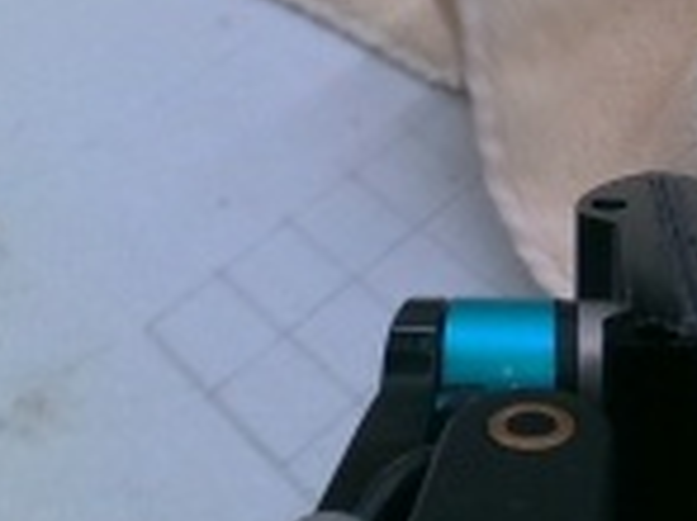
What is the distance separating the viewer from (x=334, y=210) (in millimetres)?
249

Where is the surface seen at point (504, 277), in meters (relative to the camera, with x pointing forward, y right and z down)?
(0.230, 0.036, 0.004)

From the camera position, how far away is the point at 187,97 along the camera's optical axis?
0.28m

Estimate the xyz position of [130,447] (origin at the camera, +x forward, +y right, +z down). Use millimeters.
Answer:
(221, -42, 37)

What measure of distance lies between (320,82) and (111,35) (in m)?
0.06

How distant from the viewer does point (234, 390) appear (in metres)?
0.22

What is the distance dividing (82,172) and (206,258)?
1.74 inches

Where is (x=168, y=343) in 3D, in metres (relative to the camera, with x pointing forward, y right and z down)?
(0.234, -0.037, 0.018)

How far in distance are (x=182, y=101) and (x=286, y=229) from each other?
0.05m

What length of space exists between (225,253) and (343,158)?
37 mm

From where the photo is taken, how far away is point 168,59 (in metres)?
0.29

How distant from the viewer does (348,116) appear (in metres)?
0.27

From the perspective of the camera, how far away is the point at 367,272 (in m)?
0.24

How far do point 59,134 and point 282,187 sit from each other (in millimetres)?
61

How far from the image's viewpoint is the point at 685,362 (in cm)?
7.9

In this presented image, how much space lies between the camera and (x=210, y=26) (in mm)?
296

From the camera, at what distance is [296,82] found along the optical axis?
277mm
